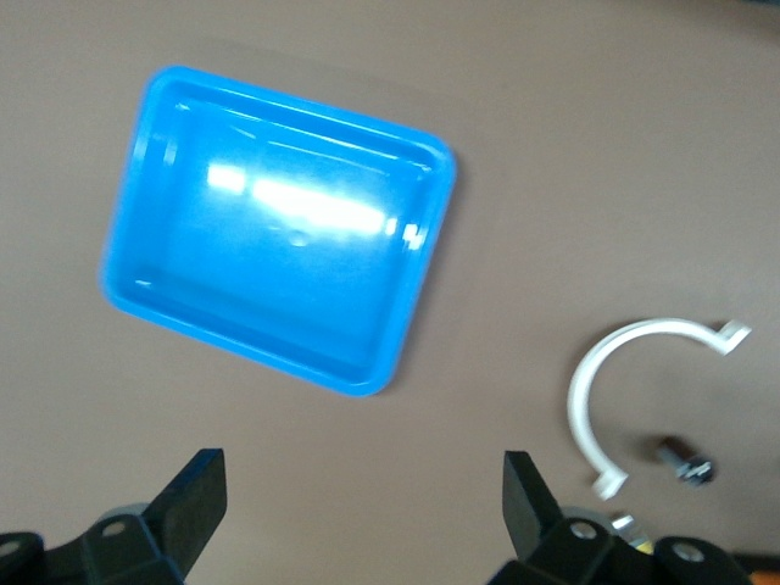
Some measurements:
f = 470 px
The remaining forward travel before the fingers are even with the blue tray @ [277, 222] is 13.5 inches.
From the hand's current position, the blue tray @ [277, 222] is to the left.
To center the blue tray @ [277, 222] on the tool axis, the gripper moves 4.5 inches left and 4.4 inches up.
